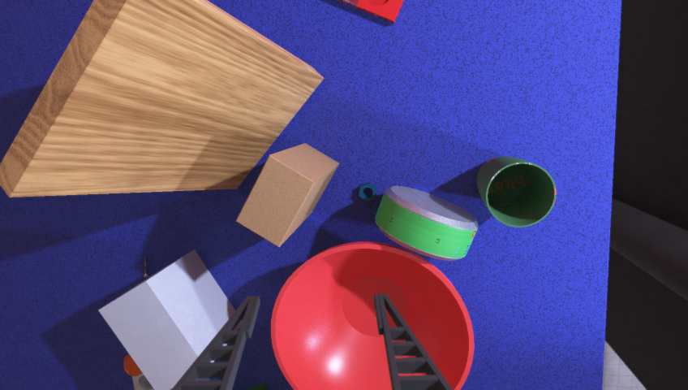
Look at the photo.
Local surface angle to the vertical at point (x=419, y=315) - 55°
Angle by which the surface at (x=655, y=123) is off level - 90°
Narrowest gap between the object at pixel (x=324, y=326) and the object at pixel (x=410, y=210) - 0.3 inches
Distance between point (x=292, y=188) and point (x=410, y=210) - 3.7 inches
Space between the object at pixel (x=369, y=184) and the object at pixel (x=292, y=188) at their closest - 1.2 inches
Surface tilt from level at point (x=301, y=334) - 51°
